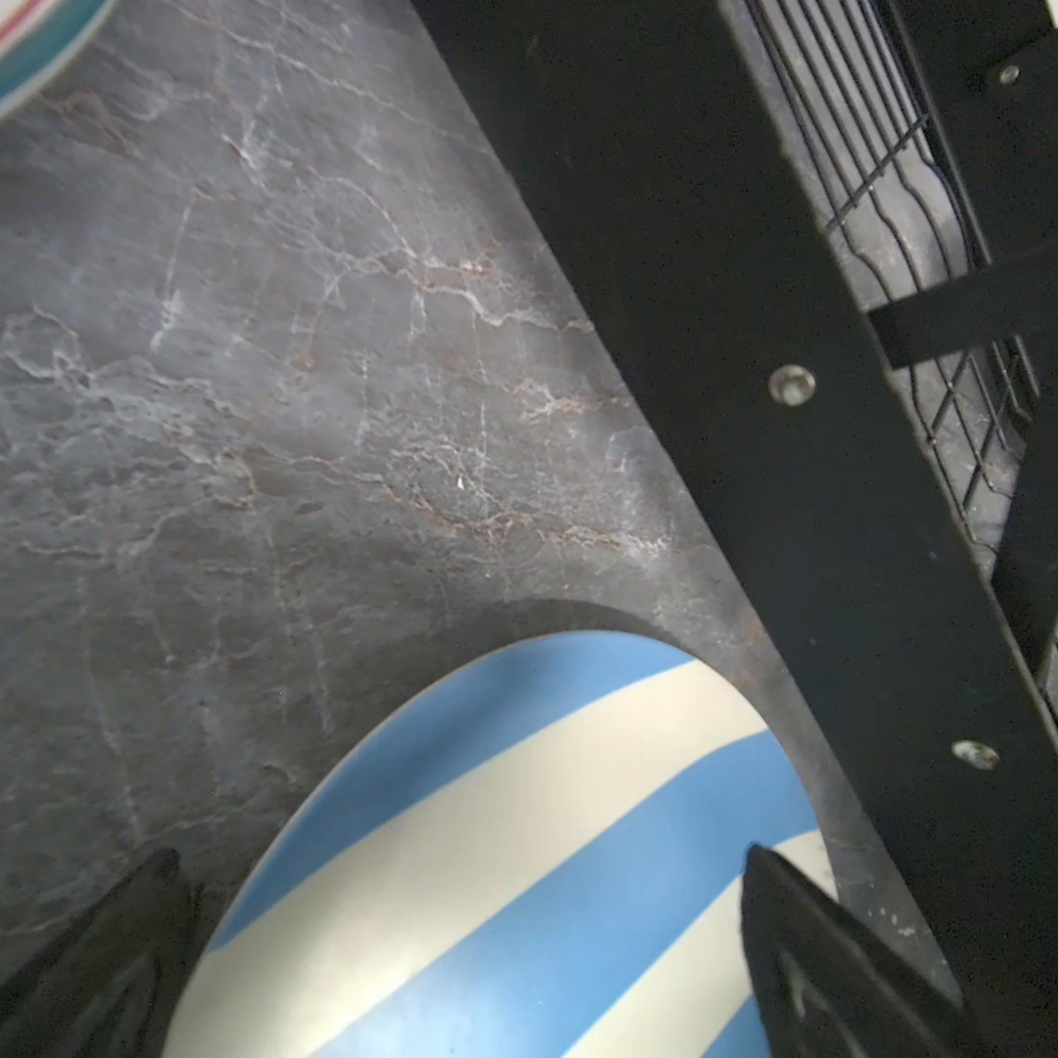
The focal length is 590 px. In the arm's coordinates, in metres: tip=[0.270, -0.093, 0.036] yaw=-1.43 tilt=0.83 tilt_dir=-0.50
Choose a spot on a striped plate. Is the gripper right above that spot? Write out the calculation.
Striped plate: at (488, 897)
Going straight down, the gripper lands at: (388, 835)
Gap right in the picture: about 0.023 m
Gap up in the picture: about -0.015 m
Picture right, in the arm's axes = (cos(yaw), sin(yaw)) = (cos(-1.43), sin(-1.43)) = (0.140, -0.990)
Picture up, in the arm's axes = (-sin(yaw), cos(yaw)) = (0.990, 0.140)
Move = gap right * picture right + gap up * picture up = 0.023 * (0.140, -0.990) + (-0.015) * (0.990, 0.140) = (-0.012, -0.025) m
Goal = tip + move = (0.270, -0.093) + (-0.012, -0.025) = (0.258, -0.118) m
Length of the move = sqrt((-0.012)^2 + (-0.025)^2) = 0.028 m
Lined up (within 0.02 m)? 0.028 >= 0.02, so no
